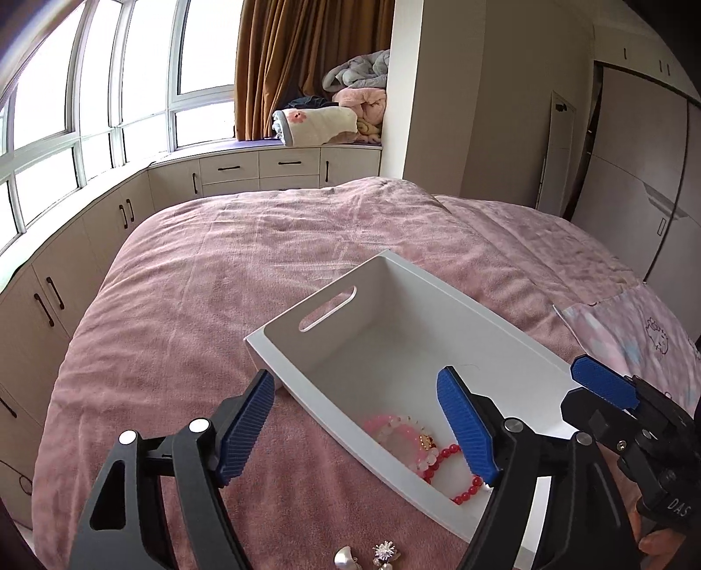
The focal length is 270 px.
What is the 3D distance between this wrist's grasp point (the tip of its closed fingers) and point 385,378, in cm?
18.1

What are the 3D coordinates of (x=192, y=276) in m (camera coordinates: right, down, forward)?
(-0.264, -0.042, 0.386)

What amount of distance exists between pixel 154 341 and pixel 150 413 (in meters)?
0.11

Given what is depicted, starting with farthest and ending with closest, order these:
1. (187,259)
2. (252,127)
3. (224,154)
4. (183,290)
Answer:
(252,127)
(224,154)
(187,259)
(183,290)

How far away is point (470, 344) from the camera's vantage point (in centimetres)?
26.2

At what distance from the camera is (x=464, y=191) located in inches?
58.68

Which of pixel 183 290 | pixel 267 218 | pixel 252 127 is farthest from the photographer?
pixel 252 127

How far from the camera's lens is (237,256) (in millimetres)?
430

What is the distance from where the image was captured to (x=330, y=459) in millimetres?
222

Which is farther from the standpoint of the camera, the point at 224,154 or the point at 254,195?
the point at 224,154

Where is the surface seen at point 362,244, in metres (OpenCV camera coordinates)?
(0.016, -0.108, 0.494)

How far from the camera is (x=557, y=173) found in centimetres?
148.3

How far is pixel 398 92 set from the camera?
110.7cm

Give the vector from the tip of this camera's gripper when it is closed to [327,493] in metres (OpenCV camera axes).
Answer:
(-0.023, 0.136, 0.066)

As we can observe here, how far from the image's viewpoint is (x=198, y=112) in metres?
1.43

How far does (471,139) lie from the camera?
126.4 cm

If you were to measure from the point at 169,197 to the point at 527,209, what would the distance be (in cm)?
190.2

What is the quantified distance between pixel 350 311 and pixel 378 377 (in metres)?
0.08

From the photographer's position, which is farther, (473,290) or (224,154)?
(224,154)

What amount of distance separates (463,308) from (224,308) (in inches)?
12.04

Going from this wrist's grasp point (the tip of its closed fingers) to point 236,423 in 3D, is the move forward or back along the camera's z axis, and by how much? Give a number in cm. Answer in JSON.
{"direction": "back", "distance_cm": 5.6}

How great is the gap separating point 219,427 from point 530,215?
45.28 inches

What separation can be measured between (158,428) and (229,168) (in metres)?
1.50

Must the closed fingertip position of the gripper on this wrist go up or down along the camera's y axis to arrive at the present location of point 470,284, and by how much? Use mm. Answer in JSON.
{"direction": "up", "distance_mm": 62}

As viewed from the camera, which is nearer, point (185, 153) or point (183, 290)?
point (183, 290)

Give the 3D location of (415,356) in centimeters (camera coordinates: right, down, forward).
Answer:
(7.7, 6.7, 32.1)

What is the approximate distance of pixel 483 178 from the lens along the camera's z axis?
1.46 meters
